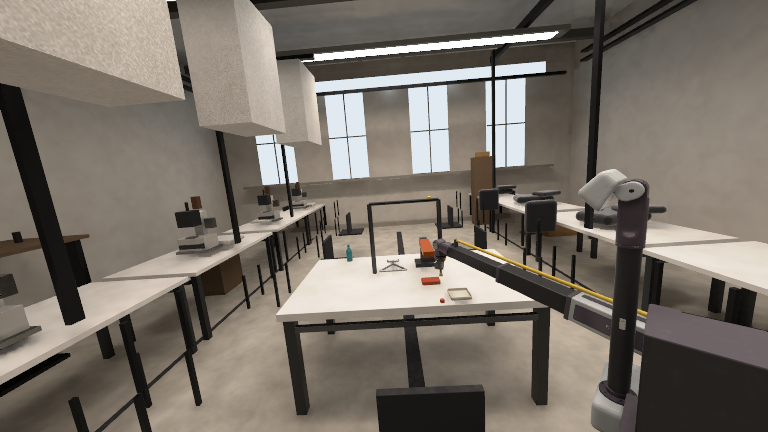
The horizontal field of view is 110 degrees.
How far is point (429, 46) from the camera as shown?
523.2 centimetres

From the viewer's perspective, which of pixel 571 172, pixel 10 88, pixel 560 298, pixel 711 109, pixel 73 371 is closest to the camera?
pixel 560 298

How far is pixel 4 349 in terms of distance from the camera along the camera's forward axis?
1.537 meters

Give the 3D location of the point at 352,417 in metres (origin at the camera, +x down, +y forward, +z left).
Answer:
(1.319, 1.776, 0.206)

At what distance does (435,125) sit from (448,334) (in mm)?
5867

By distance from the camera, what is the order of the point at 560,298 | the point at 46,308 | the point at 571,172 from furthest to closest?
the point at 571,172 > the point at 46,308 > the point at 560,298

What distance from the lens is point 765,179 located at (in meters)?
3.556

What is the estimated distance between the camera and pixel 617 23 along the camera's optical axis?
5622mm

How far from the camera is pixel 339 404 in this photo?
6.179 ft

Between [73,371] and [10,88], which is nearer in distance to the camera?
[10,88]

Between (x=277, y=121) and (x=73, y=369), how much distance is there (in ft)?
10.231

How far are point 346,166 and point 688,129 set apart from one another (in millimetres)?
6715

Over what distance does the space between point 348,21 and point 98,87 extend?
15.795 feet

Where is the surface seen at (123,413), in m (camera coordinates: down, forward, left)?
(1.417, 1.947, 1.869)

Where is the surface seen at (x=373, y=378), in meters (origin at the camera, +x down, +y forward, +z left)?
(1.254, 2.095, 0.081)

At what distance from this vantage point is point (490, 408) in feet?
5.790

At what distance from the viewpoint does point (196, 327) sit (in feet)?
9.957

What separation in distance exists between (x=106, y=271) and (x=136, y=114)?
2910mm

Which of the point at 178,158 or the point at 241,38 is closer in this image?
the point at 241,38

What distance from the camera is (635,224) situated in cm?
69.8

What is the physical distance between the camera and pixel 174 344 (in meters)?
2.743

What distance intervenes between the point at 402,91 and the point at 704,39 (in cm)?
539.3

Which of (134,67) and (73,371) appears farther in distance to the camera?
(73,371)
